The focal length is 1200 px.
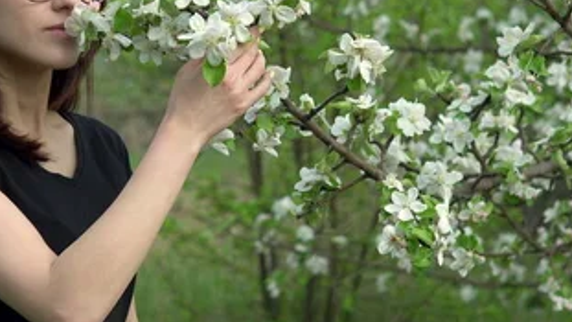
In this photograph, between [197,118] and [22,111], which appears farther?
[22,111]

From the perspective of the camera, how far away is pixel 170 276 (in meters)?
5.05

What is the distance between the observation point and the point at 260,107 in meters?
1.82

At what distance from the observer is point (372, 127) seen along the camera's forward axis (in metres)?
2.04

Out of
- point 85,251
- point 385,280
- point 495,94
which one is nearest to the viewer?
point 85,251

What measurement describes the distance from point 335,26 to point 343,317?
4.00 feet

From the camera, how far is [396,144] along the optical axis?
2.14 metres

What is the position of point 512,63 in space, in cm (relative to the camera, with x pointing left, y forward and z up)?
(-45, 241, 20)

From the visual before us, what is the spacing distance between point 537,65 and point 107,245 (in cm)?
109

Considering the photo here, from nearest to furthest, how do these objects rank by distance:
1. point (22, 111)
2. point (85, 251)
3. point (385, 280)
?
point (85, 251) < point (22, 111) < point (385, 280)

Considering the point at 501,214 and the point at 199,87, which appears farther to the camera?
the point at 501,214

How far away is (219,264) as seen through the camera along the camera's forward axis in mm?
4878

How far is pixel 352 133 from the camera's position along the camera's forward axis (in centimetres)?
204

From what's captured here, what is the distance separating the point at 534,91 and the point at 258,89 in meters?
0.96

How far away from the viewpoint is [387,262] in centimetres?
448

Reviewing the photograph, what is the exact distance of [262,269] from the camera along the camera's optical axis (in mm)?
4749

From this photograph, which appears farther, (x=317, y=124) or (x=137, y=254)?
(x=317, y=124)

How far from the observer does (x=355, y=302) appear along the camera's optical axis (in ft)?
15.9

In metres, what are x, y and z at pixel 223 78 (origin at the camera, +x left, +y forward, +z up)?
(0.08, 1.59, 0.11)

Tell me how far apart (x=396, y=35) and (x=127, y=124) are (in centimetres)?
612

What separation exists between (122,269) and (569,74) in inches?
56.3

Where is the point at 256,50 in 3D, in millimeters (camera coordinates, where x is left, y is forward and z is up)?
(40, 1643, 151)

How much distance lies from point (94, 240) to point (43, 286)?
9 centimetres
